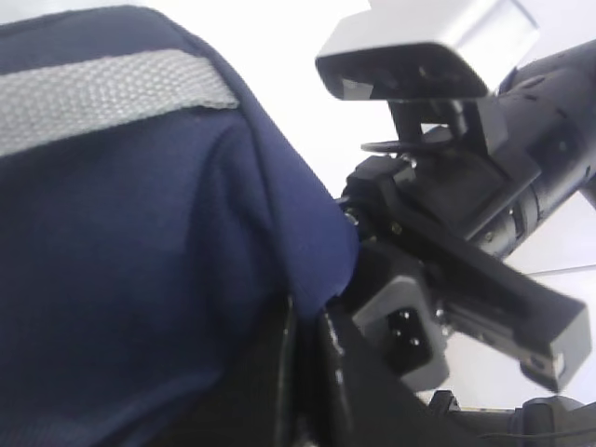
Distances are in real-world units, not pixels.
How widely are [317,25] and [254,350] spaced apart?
0.59 meters

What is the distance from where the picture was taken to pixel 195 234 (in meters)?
0.11

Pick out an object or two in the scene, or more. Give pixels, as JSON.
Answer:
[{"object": "grey strap", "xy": [101, 92]}]

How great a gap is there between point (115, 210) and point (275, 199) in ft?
0.11

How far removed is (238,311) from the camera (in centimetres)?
10.6

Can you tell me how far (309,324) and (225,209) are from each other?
0.03 m

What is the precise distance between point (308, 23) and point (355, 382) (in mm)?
590

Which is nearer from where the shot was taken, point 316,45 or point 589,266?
point 316,45

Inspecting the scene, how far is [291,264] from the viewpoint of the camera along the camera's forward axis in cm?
9.9

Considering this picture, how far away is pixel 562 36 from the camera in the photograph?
71.4cm

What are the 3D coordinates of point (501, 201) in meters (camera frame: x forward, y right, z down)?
(0.177, 0.078, -0.003)

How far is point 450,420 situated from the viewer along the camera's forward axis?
61.4cm

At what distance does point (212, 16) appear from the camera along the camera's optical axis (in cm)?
46.8

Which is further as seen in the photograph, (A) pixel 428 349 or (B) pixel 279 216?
(A) pixel 428 349

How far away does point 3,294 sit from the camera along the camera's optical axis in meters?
0.09

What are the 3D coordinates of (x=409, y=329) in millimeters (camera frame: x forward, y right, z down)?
(159, 39, 42)

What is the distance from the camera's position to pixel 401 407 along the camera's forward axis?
0.07 m

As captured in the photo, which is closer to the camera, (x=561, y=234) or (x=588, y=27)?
(x=588, y=27)
